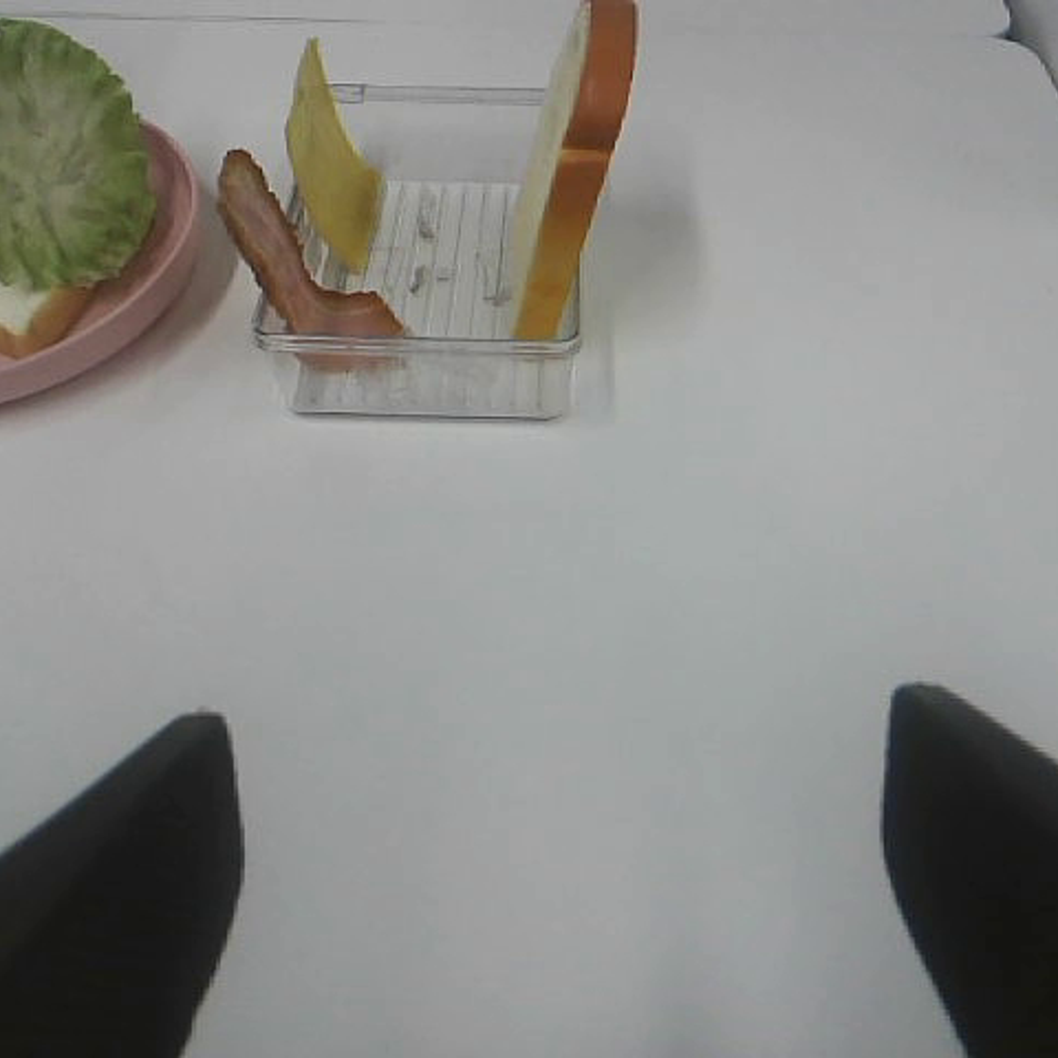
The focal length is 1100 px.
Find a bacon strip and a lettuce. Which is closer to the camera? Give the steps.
Bacon strip: pixel (252, 214), depth ≈ 43.7 cm
Lettuce: pixel (38, 175), depth ≈ 48.4 cm
Compare the depths: 43.7 < 48.4
Closer: bacon strip
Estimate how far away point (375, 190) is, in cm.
56.9
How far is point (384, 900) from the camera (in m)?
0.344
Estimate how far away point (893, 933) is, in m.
0.336
